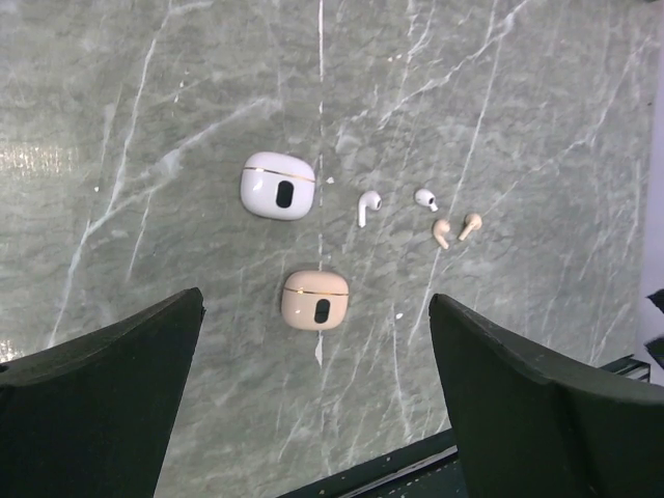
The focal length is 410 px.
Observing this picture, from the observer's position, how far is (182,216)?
0.269 metres

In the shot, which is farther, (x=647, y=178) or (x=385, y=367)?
(x=647, y=178)

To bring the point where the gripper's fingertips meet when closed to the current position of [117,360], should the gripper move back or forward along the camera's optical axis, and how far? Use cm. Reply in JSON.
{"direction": "back", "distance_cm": 5.7}

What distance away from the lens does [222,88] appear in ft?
0.901

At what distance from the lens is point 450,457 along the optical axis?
442mm

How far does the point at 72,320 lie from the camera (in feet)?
0.789

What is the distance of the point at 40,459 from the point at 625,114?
0.727 m

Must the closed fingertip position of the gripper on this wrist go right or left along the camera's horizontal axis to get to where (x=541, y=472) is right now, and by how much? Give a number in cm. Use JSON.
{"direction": "right", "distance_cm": 4.3}

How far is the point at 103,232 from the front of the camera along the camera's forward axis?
245 mm

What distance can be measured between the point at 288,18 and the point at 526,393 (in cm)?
30.4

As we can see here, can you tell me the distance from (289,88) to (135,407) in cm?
25.7

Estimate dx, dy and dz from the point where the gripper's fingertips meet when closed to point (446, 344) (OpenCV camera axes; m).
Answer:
(0.042, 0.011, -0.024)

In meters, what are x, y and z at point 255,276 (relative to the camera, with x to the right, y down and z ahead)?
(-0.055, 0.018, 0.300)

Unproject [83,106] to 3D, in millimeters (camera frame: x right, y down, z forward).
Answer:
(-144, -85, 234)

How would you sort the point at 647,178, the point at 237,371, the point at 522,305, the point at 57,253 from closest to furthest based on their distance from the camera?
the point at 57,253, the point at 237,371, the point at 522,305, the point at 647,178

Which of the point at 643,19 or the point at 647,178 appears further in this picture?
the point at 647,178

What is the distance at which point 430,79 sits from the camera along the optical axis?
372 mm

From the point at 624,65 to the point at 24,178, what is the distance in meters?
0.703

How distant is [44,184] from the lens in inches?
8.95

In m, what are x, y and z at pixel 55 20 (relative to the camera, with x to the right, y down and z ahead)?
(-0.153, -0.129, 0.224)

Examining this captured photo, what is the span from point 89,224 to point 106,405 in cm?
18.7

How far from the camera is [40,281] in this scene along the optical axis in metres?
0.231

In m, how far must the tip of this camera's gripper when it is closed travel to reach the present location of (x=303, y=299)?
0.149

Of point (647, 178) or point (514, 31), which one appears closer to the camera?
point (514, 31)

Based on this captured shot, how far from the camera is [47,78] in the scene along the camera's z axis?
0.224m

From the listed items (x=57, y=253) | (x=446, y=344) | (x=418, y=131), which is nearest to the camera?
(x=446, y=344)

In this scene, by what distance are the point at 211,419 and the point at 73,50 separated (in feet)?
0.826
